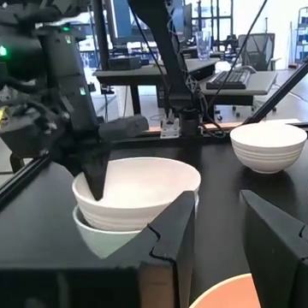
Prompt: In the image, to point at the mint green bowl near (100, 237), up or down for the end effector?
Response: down

Prompt: What is the projected distance from the fingertips to the mint green bowl near (100, 237) along the approach direction? (Unit: m) Roughly is fine. Number only.
Response: 0.14

Prompt: lateral offset of the mint green bowl near (100, 237) from the gripper fingers? (Unit: m) Roughly is fine. Number only. Count left as positive.
Response: 0.10

